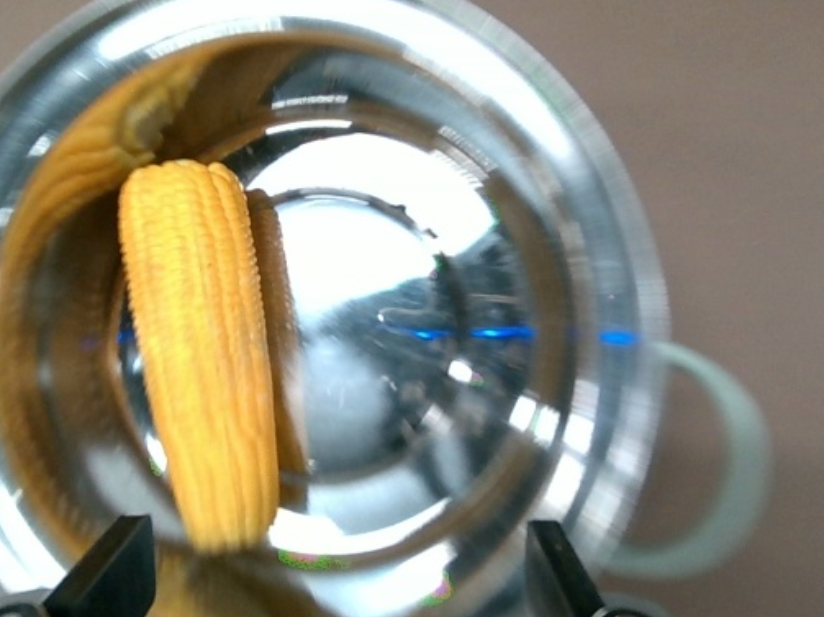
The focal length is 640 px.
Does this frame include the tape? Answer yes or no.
No.

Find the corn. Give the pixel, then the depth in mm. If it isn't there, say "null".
(197, 369), 232 millimetres

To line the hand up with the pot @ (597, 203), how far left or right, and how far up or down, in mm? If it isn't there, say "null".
right 71 / up 86

